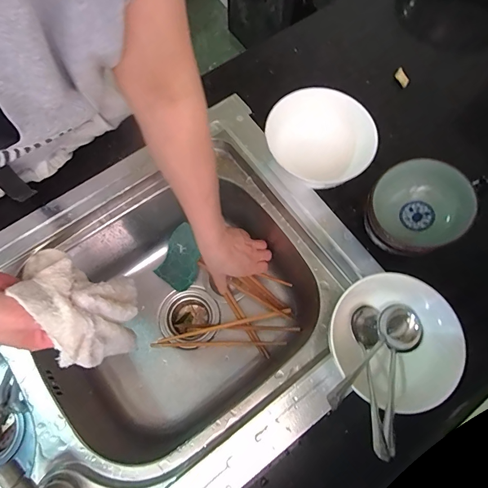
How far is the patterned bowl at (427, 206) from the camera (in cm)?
43.9
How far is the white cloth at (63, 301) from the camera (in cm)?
43.0
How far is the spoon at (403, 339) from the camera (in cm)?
40.0
